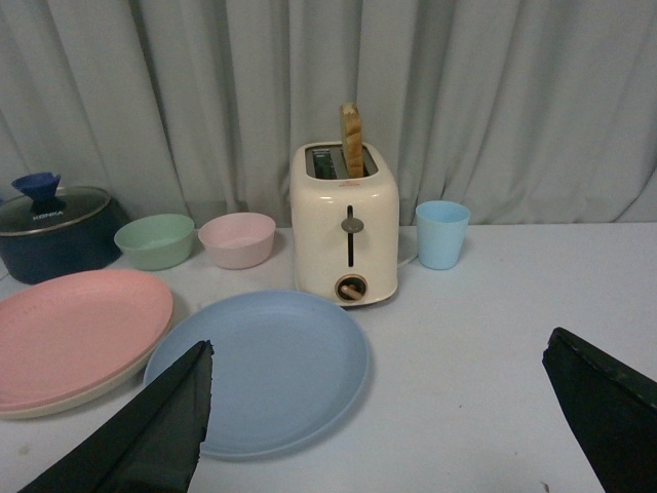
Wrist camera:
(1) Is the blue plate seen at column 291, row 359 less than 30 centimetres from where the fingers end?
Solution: Nope
